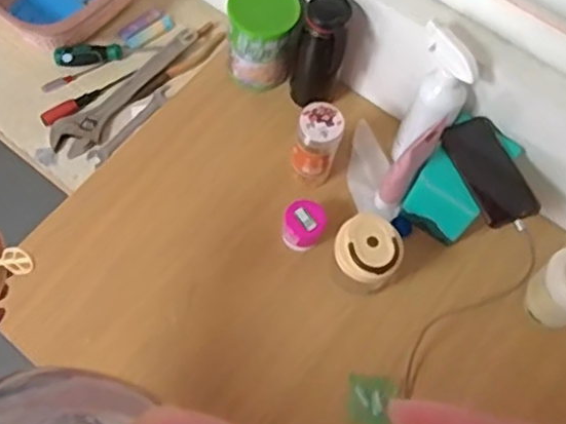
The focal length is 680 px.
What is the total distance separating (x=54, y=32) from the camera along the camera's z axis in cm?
99.9

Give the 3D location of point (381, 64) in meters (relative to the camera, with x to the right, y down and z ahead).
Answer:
(0.136, -0.208, 0.942)

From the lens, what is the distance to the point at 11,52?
111.7cm

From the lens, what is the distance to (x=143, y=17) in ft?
3.612

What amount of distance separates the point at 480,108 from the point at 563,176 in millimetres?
137

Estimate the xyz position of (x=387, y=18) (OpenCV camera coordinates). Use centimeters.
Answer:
(13.9, -26.0, 90.2)

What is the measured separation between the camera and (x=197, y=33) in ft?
3.572

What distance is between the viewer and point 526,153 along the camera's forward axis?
90.9 cm

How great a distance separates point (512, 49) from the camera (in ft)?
2.772

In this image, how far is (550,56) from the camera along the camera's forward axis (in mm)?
830

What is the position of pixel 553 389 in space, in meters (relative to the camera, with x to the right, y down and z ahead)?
(0.353, 0.229, 0.955)

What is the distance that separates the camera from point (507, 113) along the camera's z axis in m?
0.887

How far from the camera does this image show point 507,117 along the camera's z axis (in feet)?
2.922
